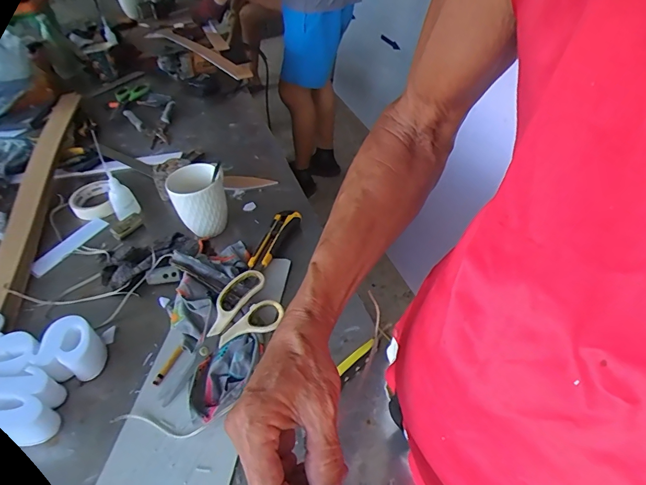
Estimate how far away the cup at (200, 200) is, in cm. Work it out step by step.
Edge pixels: (200, 163), (200, 237)
True size across the view ≈ 12.1 cm
Size in pixels = 237 − 163 = 74 px
Focal length ≈ 410 px
Depth = focal length × true size ÷ size in pixels = 410 × 12.1 ÷ 74 = 67.0 cm
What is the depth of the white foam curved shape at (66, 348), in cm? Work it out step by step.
Edge pixels: (34, 356), (107, 356)
True size across the view ≈ 9.1 cm
Size in pixels = 107 − 34 = 73 px
Depth = focal length × true size ÷ size in pixels = 410 × 9.1 ÷ 73 = 51.1 cm
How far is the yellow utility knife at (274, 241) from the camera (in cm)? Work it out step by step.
Edge pixels: (293, 210), (250, 269)
True size across the view ≈ 11.6 cm
Size in pixels = √((293 − 250)² + (269 − 210)²) = 73 px
Depth = focal length × true size ÷ size in pixels = 410 × 11.6 ÷ 73 = 65.2 cm
